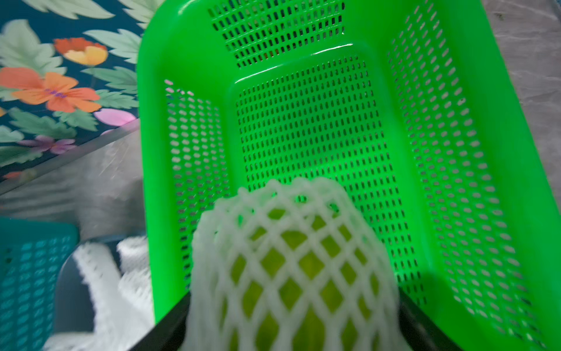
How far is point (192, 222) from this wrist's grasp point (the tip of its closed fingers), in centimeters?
13.0

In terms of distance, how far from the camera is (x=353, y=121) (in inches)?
9.13

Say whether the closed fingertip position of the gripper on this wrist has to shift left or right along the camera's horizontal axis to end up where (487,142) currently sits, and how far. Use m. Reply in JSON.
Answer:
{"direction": "right", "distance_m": 0.130}

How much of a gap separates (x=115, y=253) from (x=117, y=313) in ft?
0.177

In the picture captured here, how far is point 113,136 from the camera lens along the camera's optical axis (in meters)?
0.329

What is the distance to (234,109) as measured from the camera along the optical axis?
0.859 feet

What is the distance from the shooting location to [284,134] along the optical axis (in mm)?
243

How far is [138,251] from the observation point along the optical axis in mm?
192

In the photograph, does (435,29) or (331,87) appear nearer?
(435,29)

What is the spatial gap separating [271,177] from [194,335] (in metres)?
0.182

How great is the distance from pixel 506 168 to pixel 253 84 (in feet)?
0.821

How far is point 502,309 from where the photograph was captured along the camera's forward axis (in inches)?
5.54

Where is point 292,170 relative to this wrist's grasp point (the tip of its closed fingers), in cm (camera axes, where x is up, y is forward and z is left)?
(5.2, 14.2, -0.3)

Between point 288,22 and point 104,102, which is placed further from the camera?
point 104,102

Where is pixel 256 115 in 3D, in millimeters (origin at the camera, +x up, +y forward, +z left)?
(67, 254, 42)

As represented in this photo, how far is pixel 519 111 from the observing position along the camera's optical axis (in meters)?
0.114

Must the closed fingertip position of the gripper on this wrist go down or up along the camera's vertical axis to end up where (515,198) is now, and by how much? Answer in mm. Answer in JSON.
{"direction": "up", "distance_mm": 35}

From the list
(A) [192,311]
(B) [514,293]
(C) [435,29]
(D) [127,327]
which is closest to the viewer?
(A) [192,311]

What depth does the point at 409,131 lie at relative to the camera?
0.669ft

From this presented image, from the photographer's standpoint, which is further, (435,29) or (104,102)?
(104,102)

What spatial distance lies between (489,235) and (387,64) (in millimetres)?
176

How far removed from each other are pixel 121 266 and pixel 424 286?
1.031ft

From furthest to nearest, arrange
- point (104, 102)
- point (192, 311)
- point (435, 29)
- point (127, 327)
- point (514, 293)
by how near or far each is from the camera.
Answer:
point (104, 102) → point (127, 327) → point (435, 29) → point (514, 293) → point (192, 311)

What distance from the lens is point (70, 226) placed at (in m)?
0.294

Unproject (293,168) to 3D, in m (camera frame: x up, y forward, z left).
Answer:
(0.004, 0.240, -0.005)

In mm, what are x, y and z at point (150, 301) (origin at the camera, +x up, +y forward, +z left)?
(-113, 183, 130)

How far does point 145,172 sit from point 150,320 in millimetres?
132
